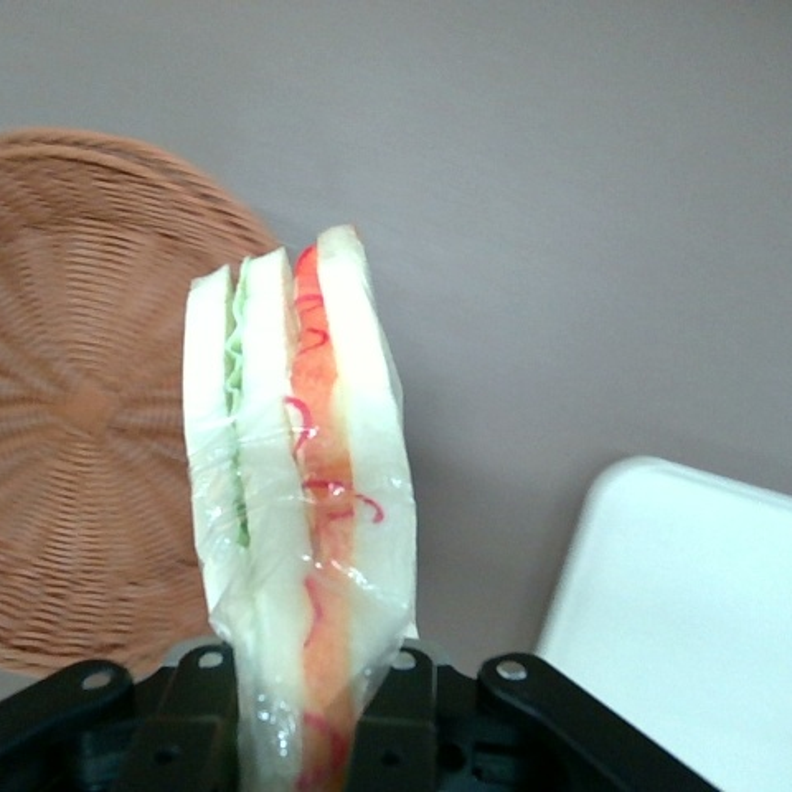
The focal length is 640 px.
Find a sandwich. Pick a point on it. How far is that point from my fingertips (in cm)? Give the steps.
Where the fingertips would meet: pixel (313, 609), depth ≈ 16.3 cm
Sandwich: pixel (299, 512), depth ≈ 12.6 cm
Forward = object depth - fingertip depth = 12.6 - 16.3 = -3.7 cm
Right of the fingertips ≈ 0.0 cm
Down from the fingertips ≈ -3.1 cm
Straight-line distance = sqrt(forward^2 + right^2 + down^2) = sqrt((-3.7)^2 + 0.0^2 + (-3.1)^2) = 4.8 cm
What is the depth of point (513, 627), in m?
0.39
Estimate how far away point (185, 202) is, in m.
0.33
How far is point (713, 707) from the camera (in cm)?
38.6
